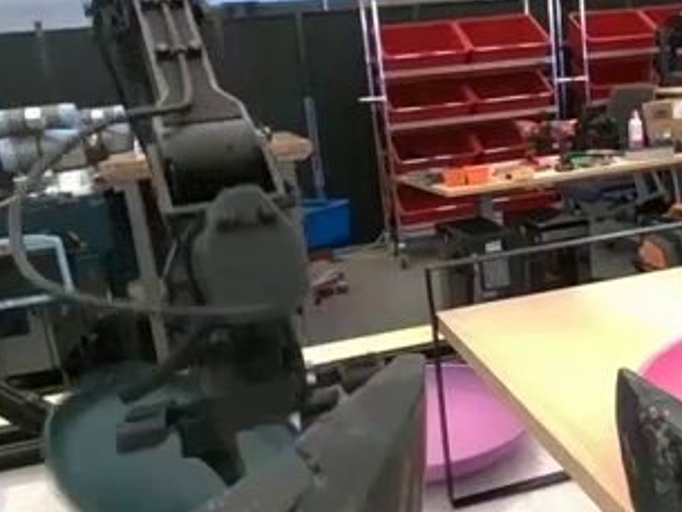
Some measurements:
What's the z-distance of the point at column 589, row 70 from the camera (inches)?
141.9
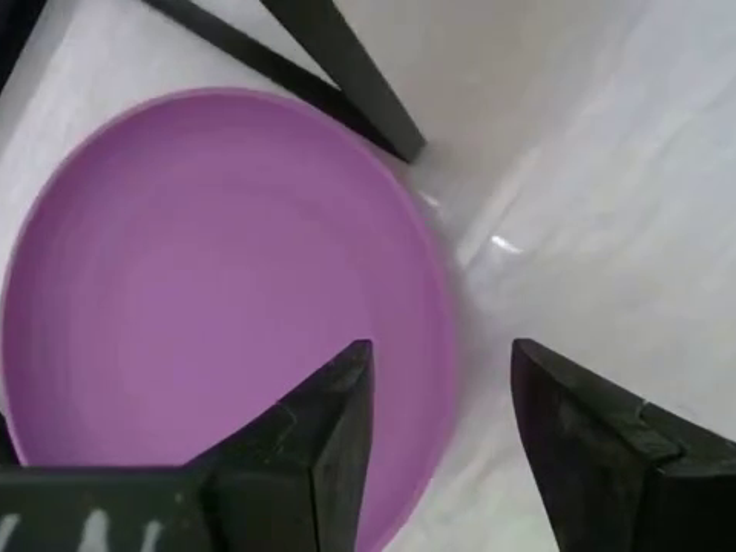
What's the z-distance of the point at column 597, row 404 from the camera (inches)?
2.8
